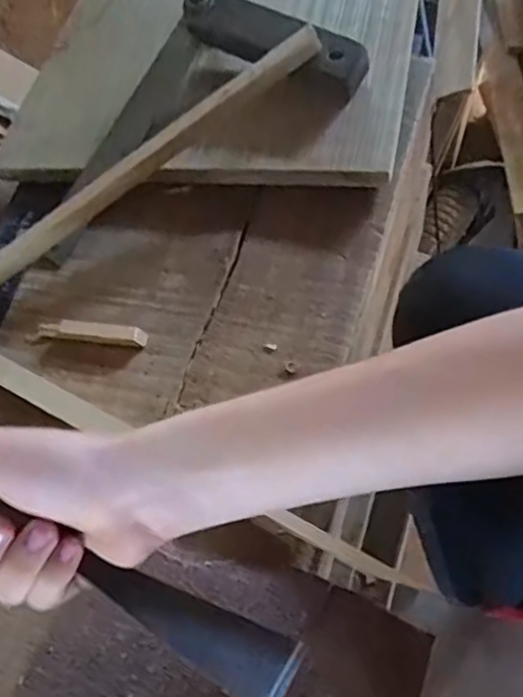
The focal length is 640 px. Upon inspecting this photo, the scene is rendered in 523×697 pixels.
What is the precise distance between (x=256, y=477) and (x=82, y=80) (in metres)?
0.416

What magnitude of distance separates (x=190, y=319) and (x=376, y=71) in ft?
0.773

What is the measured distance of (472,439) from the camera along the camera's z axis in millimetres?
278

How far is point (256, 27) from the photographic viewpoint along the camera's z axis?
0.497m

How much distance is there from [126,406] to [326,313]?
14.5 centimetres

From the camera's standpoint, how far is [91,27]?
57.8 centimetres

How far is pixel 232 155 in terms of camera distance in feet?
1.559

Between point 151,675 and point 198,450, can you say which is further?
point 151,675

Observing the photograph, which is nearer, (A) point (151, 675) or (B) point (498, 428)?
(B) point (498, 428)

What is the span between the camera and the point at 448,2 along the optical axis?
3.381ft

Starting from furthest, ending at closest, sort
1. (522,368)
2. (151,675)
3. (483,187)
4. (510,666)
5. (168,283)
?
(483,187) > (510,666) > (168,283) > (151,675) > (522,368)

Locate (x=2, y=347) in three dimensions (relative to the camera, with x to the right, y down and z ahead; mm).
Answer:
(-184, 0, 464)

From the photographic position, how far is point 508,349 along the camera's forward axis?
0.273m

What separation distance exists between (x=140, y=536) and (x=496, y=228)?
886mm

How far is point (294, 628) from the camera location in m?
0.341

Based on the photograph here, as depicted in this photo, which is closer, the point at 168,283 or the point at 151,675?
the point at 151,675

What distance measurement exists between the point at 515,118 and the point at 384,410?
27.36 inches

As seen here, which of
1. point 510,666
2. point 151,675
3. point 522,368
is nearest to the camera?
point 522,368

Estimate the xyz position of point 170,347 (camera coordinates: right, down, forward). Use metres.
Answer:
(-0.061, 0.000, 0.437)

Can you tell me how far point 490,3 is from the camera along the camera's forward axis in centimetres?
97.7

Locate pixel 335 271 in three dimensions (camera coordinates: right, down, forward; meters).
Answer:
(0.051, -0.052, 0.440)

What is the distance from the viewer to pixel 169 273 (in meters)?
0.463

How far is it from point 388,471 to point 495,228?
828mm
